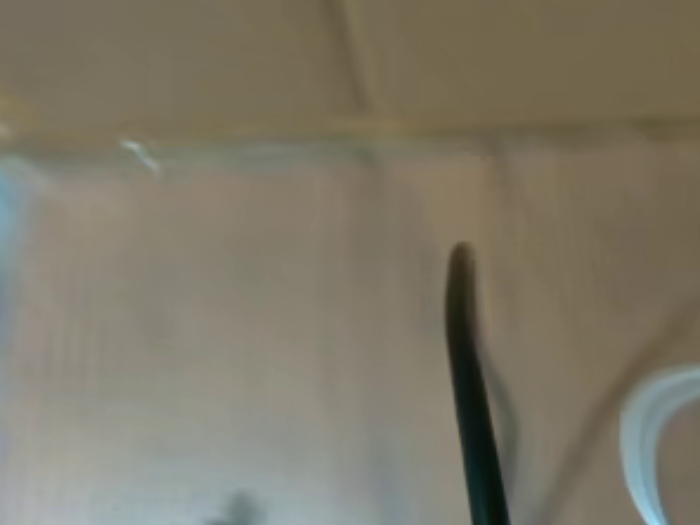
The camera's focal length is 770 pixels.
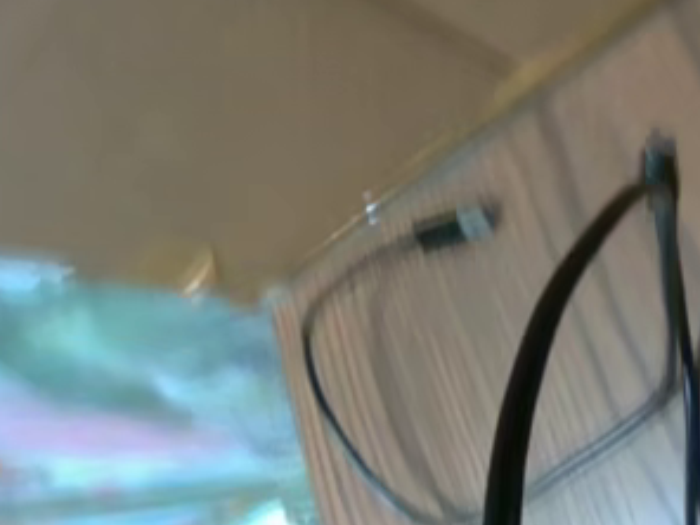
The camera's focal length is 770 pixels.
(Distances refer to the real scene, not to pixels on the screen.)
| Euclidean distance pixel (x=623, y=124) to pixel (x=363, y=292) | 0.156 m |
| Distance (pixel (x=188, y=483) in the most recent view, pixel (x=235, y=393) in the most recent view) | 0.196 m |
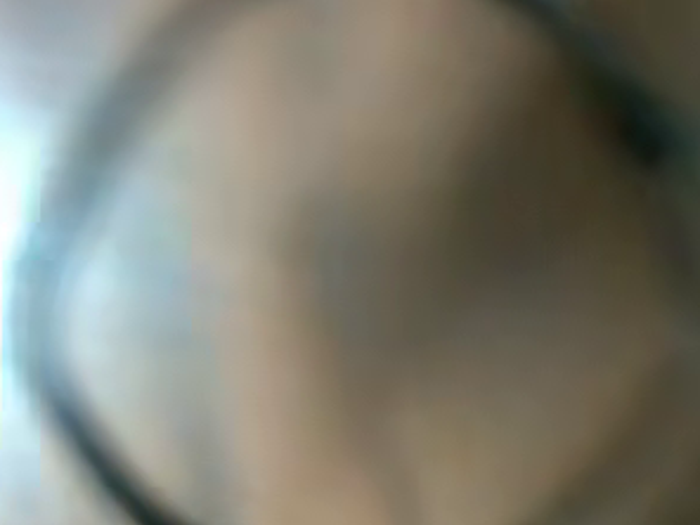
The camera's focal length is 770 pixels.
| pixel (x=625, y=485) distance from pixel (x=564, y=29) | 0.129 m |
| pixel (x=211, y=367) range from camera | 0.188 m |
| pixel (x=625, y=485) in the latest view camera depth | 0.213 m |
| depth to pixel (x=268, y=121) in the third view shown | 0.181 m |
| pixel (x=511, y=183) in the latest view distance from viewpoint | 0.192 m |
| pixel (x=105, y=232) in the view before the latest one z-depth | 0.375 m |
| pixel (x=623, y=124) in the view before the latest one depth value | 0.296 m |
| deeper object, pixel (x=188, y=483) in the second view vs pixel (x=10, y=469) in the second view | Pixel (x=188, y=483) in the second view |
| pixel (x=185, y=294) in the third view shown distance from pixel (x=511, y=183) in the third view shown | 0.082 m |
